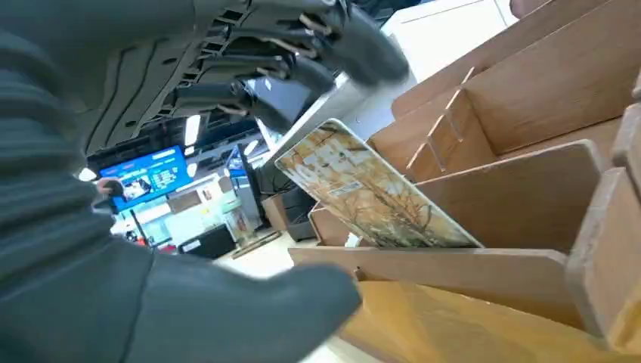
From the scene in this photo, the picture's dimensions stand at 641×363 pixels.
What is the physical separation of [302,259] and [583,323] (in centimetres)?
16.8

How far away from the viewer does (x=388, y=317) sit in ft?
0.495

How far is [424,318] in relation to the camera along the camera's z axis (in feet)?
0.415

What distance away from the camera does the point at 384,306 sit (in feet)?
0.491

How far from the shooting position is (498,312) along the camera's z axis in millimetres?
91

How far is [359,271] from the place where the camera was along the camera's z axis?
15.5 cm

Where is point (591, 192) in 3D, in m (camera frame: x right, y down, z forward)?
(0.068, 0.001, 0.083)

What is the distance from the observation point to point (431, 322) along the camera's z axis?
4.84 inches

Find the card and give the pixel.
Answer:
(374, 188)

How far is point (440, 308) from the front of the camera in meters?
0.114

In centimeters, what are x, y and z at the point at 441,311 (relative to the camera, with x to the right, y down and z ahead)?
(4.0, 4.4, 11.5)

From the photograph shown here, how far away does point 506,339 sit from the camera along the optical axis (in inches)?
3.68
